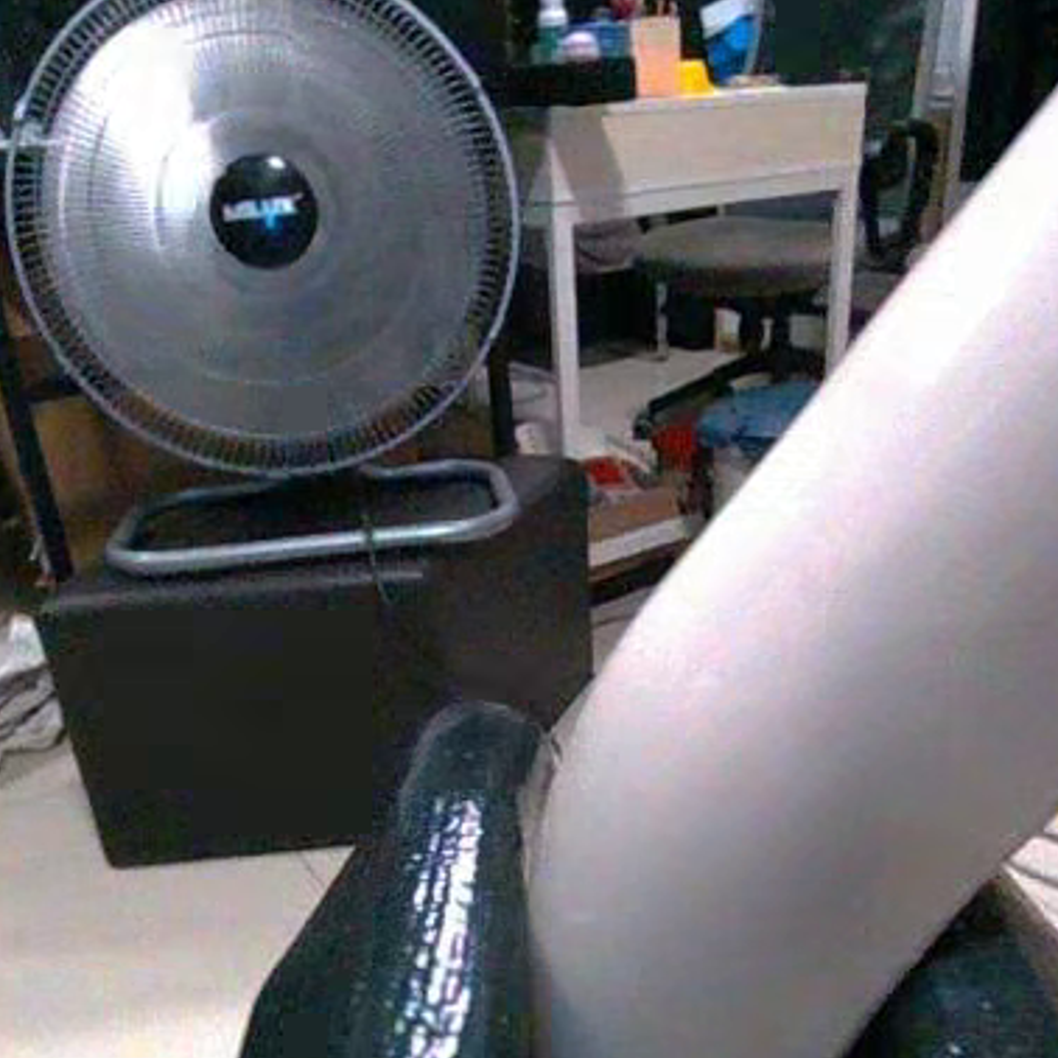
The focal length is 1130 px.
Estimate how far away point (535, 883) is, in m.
0.067
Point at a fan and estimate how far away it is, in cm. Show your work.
Pixel: (267, 222)
Edge pixels: (23, 279), (510, 279)
Size in the image = 510 - 23 = 487 px
Physical size ~ 40.5 cm
Distance from the camera = focal length * physical size / size in the image = 1130 * 40.5 / 487 = 94.0 cm
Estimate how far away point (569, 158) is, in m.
1.203
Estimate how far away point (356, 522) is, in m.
1.043
